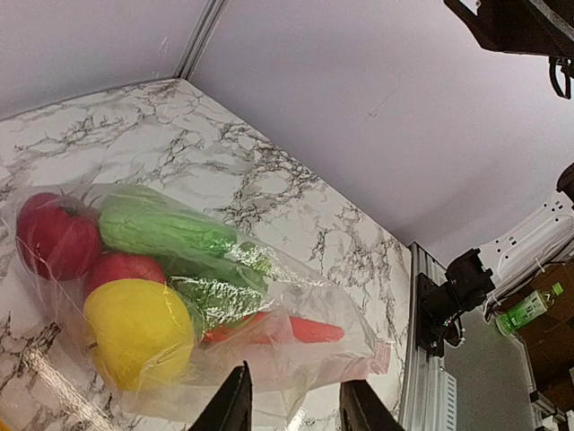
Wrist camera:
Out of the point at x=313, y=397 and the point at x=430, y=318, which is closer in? the point at x=313, y=397
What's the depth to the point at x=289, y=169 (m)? about 0.62 m
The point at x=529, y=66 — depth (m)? about 0.43 m
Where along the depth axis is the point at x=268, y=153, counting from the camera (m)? about 0.62 m
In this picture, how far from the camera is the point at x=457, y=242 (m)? about 0.67 m
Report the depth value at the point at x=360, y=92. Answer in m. about 0.59 m
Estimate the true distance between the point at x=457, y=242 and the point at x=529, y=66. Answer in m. about 0.44 m
